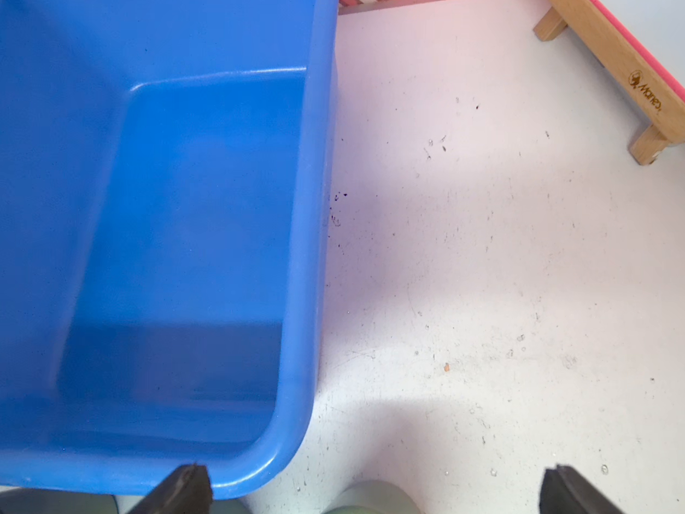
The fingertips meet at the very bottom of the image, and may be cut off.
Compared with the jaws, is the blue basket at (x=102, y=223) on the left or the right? Left
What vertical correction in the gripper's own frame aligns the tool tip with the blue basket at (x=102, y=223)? Down: 33 mm
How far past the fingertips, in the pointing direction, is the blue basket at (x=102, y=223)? About 297 mm
